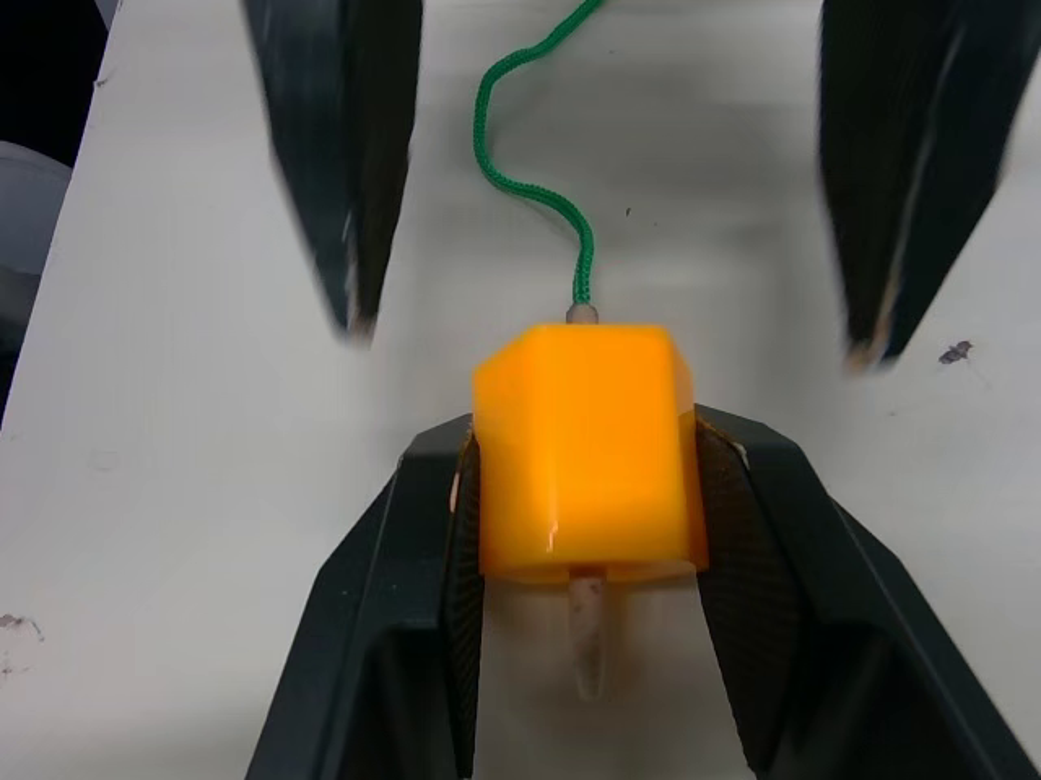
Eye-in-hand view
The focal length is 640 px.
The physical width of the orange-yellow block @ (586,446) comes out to 1.1 in.
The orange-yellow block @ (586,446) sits 3.0 in from the camera.
